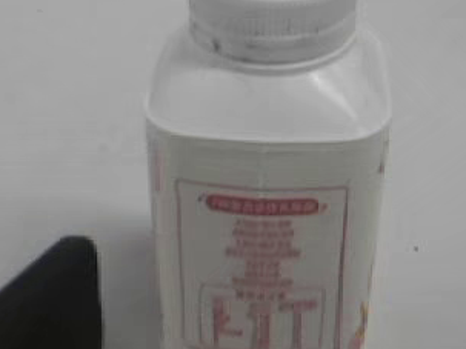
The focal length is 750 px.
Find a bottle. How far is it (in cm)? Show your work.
Pixel: (268, 100)
Opposite edges: (149, 161), (380, 186)
Span in pixels = √((380 − 149)² + (186 − 161)²) = 232 px
Actual span ≈ 5.8 cm
Distance from the camera = focal length × actual span / span in pixels = 750 × 5.8 / 232 = 18.8 cm
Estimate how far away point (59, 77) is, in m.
0.36
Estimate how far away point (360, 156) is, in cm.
18.2
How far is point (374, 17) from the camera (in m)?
0.43
